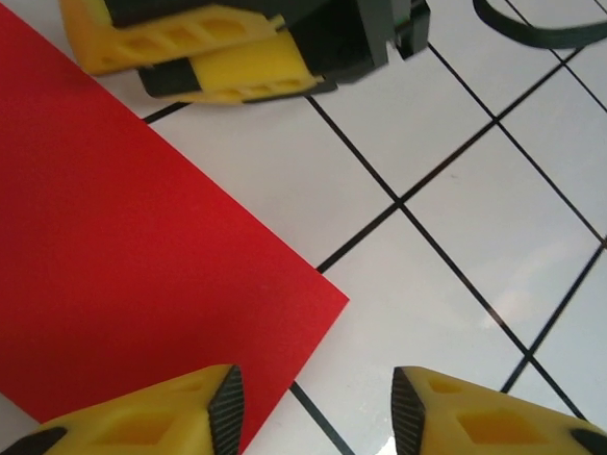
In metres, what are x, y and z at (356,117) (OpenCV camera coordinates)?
(0.029, -0.059, 0.221)

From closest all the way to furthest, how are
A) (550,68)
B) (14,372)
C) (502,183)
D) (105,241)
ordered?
(14,372), (105,241), (502,183), (550,68)

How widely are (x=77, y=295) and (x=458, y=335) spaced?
163 millimetres

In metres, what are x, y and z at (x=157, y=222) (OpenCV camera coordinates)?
(-0.055, -0.002, 0.157)

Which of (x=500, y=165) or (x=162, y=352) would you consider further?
(x=500, y=165)

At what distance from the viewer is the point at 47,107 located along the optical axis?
0.528 ft

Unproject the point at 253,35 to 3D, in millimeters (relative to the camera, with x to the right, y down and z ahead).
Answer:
(-13, -48, 104)

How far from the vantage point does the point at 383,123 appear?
0.226 m

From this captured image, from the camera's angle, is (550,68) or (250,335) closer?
(250,335)

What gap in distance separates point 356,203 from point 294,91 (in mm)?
68

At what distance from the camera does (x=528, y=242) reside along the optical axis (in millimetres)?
228

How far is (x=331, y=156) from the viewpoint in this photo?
0.207 m

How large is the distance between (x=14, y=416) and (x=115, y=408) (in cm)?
9.4

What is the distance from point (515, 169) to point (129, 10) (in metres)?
0.227

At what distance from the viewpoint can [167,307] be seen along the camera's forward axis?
148mm

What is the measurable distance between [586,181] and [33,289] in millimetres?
305

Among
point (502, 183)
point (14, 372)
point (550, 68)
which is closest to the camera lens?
point (14, 372)

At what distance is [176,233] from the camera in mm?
158

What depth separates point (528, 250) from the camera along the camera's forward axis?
226mm

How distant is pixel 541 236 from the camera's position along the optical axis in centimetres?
23.3

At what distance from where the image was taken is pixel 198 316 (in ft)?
0.492

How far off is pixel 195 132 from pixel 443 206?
0.131 meters

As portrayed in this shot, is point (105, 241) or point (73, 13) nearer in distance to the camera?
point (73, 13)
